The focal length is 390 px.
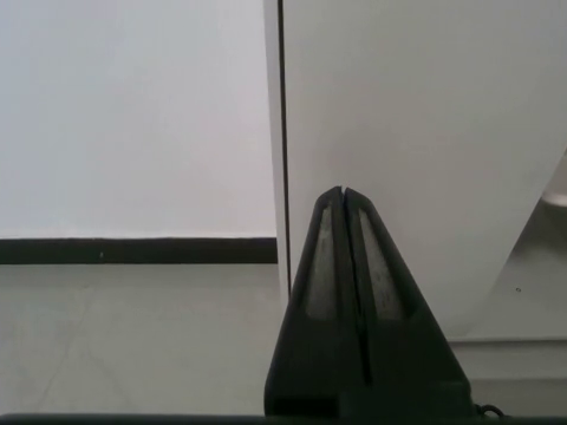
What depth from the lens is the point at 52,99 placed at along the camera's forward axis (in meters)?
0.52

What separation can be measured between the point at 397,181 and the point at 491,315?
29.5cm

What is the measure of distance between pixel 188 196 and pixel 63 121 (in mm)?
189

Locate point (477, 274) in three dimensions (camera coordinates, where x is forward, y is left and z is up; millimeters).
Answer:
(359, -186, -59)

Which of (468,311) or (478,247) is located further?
(468,311)

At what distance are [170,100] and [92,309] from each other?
36.2cm

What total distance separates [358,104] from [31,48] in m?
0.43

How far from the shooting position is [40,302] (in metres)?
0.65

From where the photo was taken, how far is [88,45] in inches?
18.44

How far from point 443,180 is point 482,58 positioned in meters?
0.09

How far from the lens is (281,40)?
0.22 m

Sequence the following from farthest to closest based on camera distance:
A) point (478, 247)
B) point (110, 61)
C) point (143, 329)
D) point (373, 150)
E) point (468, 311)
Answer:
point (143, 329) → point (110, 61) → point (468, 311) → point (478, 247) → point (373, 150)

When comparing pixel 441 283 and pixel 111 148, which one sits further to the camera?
pixel 111 148

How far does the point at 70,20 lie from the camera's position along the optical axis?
452 millimetres

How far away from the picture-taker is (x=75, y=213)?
2.095ft

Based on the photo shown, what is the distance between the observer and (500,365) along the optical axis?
517 millimetres

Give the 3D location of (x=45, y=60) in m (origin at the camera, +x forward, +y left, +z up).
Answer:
(0.482, 0.282, 0.180)

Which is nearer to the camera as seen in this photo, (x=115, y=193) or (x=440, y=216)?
(x=440, y=216)

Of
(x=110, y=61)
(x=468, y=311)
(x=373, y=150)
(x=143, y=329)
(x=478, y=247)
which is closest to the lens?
(x=373, y=150)

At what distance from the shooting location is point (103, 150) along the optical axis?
1.838ft

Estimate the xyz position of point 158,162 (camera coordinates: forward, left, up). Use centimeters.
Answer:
(56.9, 17.7, 7.2)

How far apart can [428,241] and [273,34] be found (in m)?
0.21

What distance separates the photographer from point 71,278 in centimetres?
68.4
